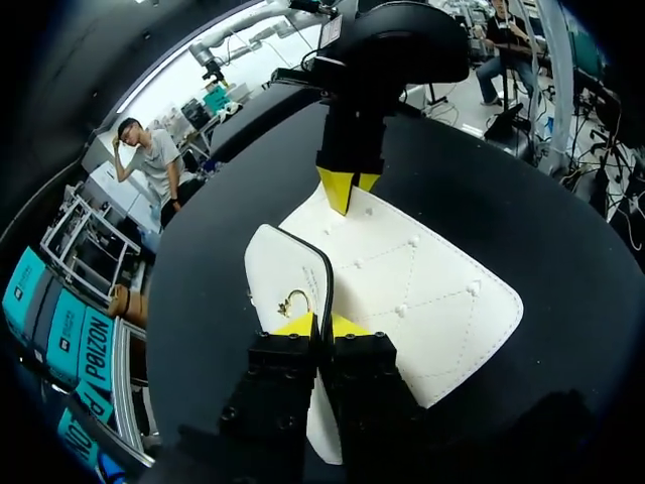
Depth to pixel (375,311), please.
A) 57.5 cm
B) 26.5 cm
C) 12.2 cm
C
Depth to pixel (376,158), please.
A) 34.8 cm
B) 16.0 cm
B
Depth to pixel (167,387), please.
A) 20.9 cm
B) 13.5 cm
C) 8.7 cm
A
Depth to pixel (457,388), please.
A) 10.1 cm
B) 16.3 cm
A
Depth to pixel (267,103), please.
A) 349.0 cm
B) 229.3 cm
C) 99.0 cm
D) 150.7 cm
C
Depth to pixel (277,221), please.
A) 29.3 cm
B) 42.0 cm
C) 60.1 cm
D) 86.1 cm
A
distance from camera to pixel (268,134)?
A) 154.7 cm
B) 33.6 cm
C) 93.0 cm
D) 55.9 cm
D
